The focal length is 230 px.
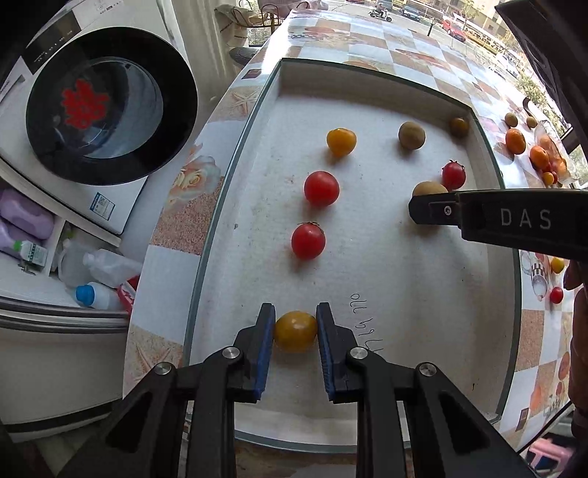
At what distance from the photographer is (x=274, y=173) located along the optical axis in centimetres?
15.7

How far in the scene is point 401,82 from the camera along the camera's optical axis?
15.9 cm

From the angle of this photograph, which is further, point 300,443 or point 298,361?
point 298,361

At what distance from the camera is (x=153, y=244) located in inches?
5.82

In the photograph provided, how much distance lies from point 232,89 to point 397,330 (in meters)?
0.273

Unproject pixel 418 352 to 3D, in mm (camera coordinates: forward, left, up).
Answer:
(120, -79, -65)

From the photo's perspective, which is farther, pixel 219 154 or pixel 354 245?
pixel 219 154

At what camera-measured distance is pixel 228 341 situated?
12.6cm

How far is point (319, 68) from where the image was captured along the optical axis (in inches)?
6.52

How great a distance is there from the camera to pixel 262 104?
14.8cm

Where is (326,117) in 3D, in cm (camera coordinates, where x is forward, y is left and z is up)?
(17.4, -2.7, 11.8)

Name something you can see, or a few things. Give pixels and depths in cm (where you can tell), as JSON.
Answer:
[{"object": "glass bowl", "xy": [551, 146]}, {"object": "white tray", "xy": [404, 294], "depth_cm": 13.1}, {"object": "yellow cherry tomato", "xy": [294, 330], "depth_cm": 10.6}, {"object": "washing machine", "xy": [107, 114]}]

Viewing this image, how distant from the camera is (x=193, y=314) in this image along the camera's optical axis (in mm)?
101

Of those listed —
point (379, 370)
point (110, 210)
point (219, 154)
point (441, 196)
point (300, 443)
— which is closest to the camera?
point (379, 370)

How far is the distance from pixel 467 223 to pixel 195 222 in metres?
0.168

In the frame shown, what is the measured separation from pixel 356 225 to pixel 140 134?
0.643 meters

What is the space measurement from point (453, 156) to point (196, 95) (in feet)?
1.604

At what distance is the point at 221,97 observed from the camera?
0.936 m
